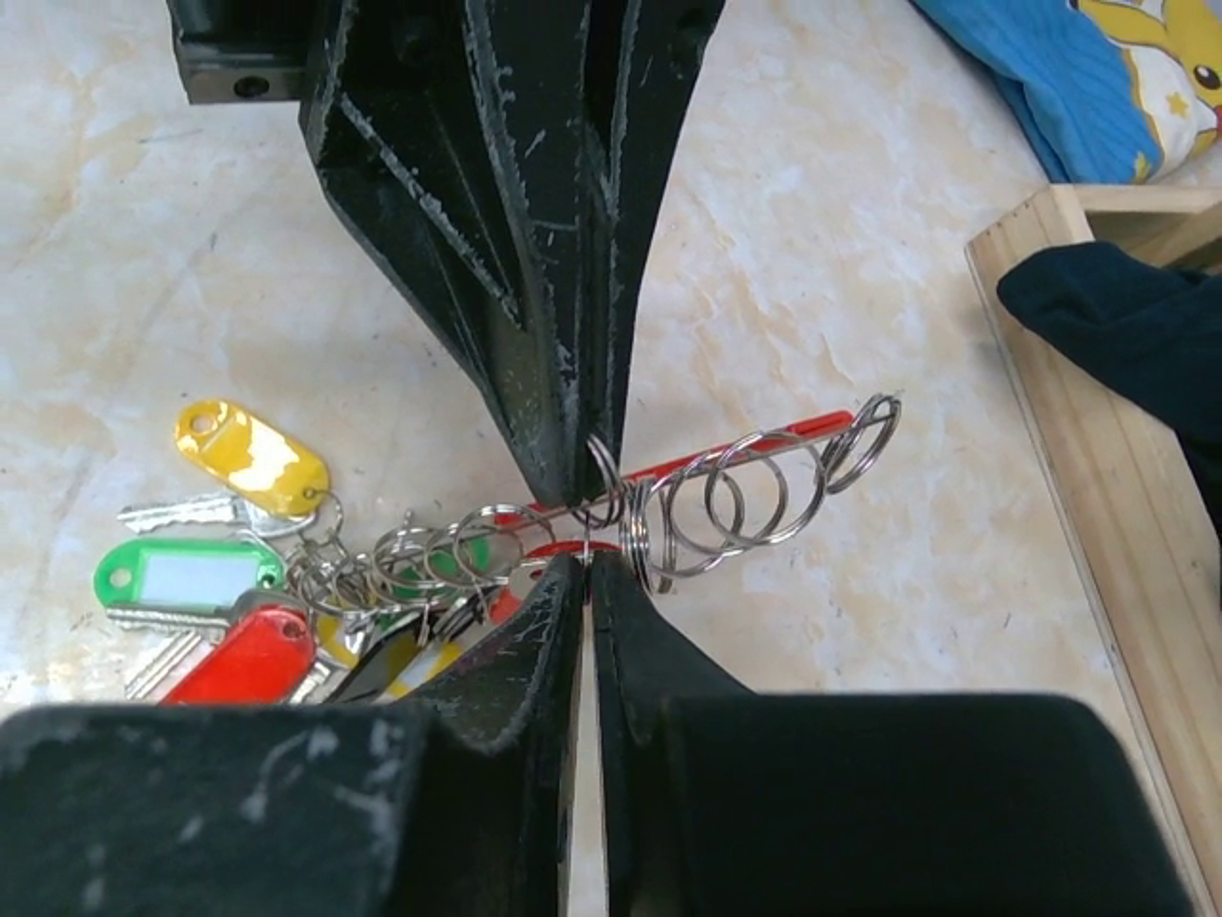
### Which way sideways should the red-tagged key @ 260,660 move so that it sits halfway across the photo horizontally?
Right

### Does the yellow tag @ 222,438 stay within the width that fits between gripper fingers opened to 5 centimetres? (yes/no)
Yes

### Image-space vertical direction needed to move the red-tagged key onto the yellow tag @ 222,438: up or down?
Up

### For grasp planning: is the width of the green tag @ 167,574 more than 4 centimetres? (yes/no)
No

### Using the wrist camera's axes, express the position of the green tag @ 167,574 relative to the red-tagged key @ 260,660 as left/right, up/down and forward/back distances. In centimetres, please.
Left: 3.3 centimetres; up: 2.1 centimetres; forward: 1.2 centimetres

